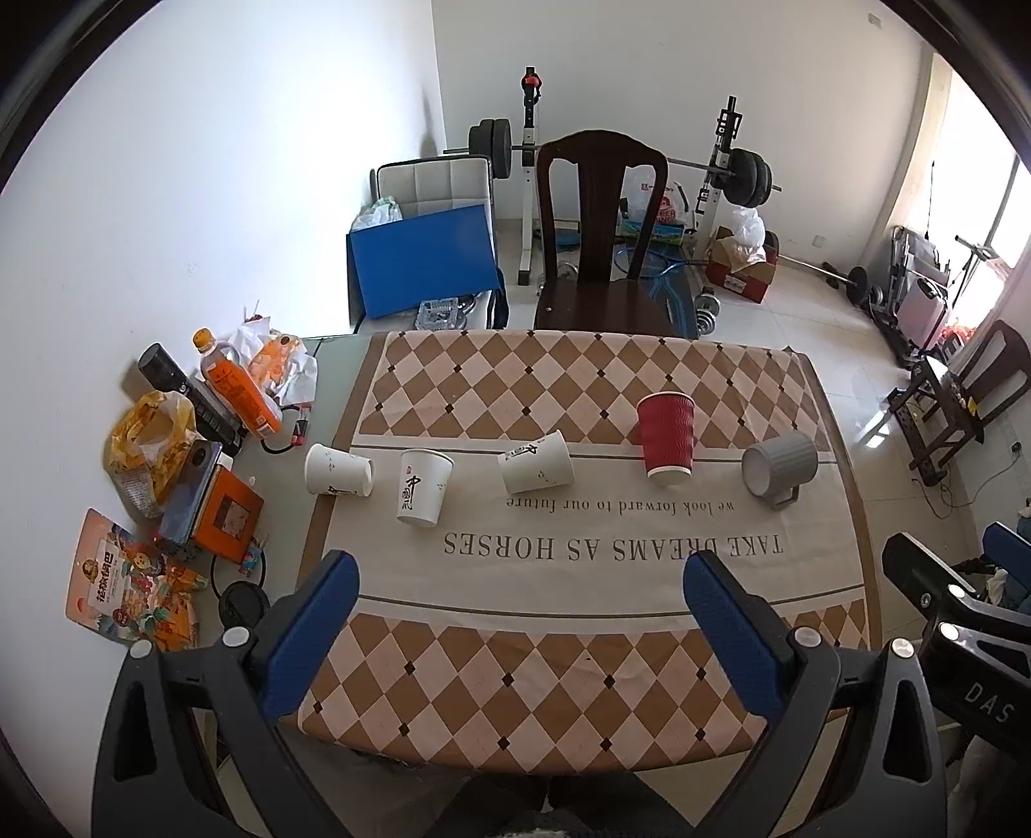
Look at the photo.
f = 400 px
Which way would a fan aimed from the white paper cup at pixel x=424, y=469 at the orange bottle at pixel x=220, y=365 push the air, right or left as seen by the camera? left
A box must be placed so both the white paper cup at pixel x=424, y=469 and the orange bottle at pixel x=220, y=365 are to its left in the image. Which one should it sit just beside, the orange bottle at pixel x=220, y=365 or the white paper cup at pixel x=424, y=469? the white paper cup
